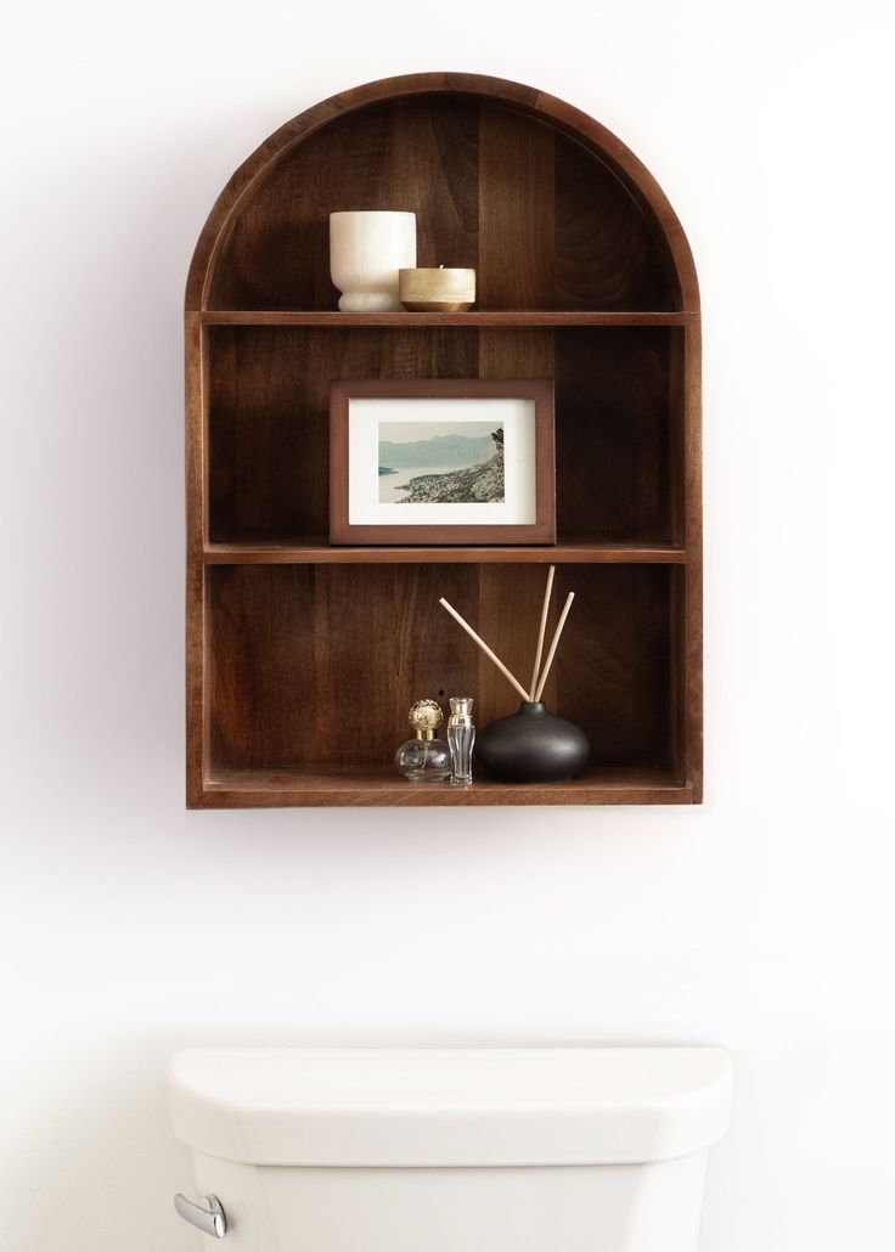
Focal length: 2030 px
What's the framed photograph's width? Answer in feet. Approx. 0.7 feet
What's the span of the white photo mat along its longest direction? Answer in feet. Approx. 0.6 feet
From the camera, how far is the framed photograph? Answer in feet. Approx. 6.2 feet
